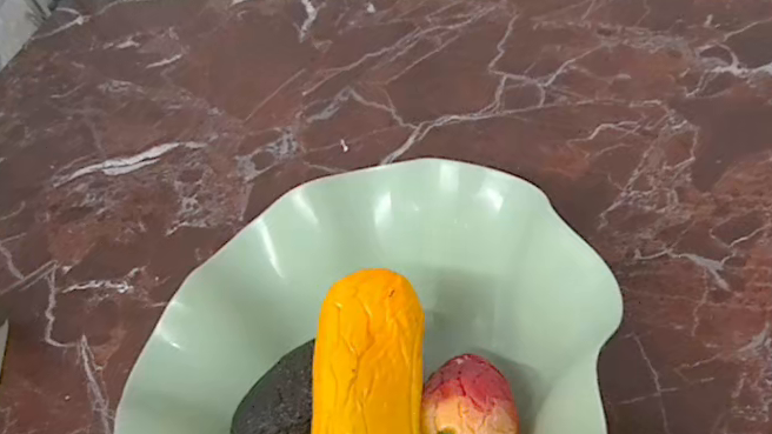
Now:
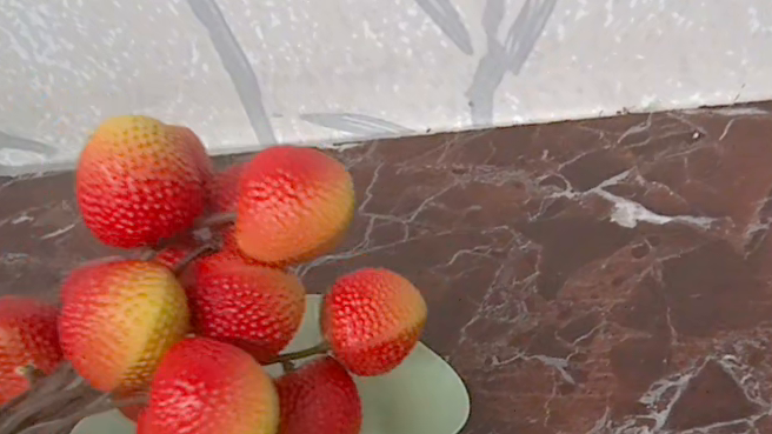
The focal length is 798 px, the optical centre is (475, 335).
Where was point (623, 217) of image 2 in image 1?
out of view
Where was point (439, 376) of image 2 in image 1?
[588, 271]
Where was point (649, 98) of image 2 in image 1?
out of view
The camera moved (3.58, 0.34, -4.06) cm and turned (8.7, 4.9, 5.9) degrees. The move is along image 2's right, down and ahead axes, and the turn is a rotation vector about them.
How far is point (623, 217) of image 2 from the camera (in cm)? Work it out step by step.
Same point in image 1: out of view, so can't triangulate
Depth by eye ≈ 50.4 cm
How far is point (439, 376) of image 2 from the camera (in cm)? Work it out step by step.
Same point in image 1: (588, 271)
Lens distortion: small
With the camera's turn undone = (588, 271) rotated by (-8.7, -4.9, -5.9) degrees = (518, 385)
Disparity in x = 518 - 439 = 79 px
Pixels from centre = 518 - 475 = 43 px
Depth = (focal length · move right - pixels from centre · move ahead) / disparity = (798 · 3.58 - 43 · (-4.06)) / 79 = (2856.84 - (-174.58)) / 79 = 3031.42 / 79 = 38.4 cm
